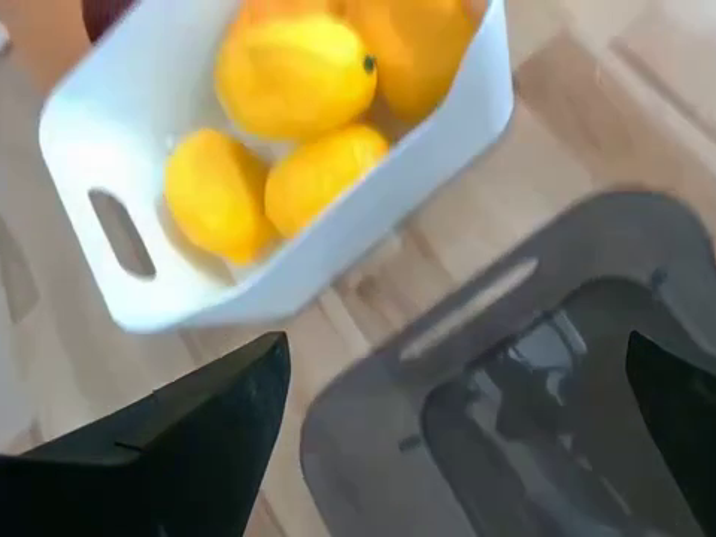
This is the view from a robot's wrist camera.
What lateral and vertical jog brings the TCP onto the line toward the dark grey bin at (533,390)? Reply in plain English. Just 3.6cm right and 6.8cm down.
